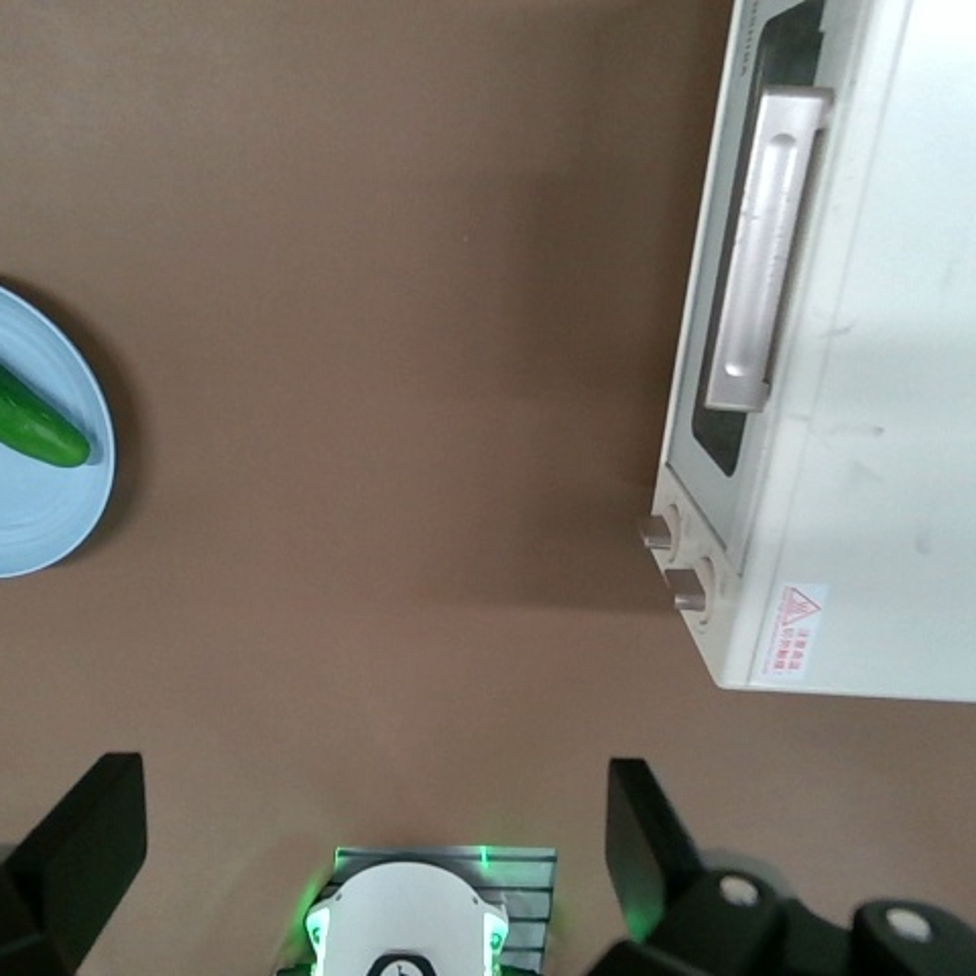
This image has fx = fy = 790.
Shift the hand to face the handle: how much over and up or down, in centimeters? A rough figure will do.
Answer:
I'd say 14 centimetres right and 13 centimetres up.
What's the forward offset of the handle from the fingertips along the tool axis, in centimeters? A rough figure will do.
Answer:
19 centimetres ahead.
